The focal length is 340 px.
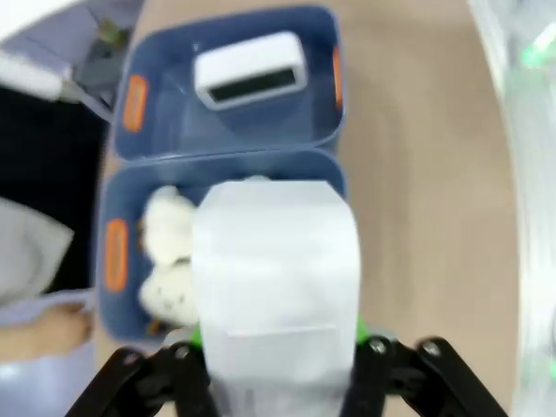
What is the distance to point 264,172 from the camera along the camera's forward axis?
39.2 centimetres

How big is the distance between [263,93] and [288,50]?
0.219 ft

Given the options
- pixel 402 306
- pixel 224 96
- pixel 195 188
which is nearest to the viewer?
pixel 402 306

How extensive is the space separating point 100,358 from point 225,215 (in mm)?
482

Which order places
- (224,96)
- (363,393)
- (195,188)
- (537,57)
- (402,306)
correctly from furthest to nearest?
(537,57)
(195,188)
(224,96)
(402,306)
(363,393)

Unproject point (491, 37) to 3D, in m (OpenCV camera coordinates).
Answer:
(0.463, -0.376, 0.567)

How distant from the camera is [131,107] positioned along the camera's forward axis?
1.368ft

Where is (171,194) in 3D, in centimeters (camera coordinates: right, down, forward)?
(-13.6, -1.8, 41.7)

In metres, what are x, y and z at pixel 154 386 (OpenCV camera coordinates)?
(-0.042, 0.060, 0.098)

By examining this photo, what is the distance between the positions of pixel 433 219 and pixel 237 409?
35.8 cm

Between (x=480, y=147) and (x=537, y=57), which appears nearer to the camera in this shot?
(x=480, y=147)

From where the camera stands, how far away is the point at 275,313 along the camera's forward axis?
0.095 metres

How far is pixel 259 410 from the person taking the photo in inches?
3.93

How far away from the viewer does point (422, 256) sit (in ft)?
1.257

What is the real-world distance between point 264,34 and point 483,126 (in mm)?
324

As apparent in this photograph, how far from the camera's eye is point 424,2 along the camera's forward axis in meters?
0.451

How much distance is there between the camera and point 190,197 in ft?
1.477

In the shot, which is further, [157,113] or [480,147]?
[157,113]

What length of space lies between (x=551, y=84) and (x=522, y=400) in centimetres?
63.7

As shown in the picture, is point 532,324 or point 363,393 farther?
point 532,324

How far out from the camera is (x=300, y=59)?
1.228ft

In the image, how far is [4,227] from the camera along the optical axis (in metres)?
0.385

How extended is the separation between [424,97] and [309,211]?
40.0 centimetres
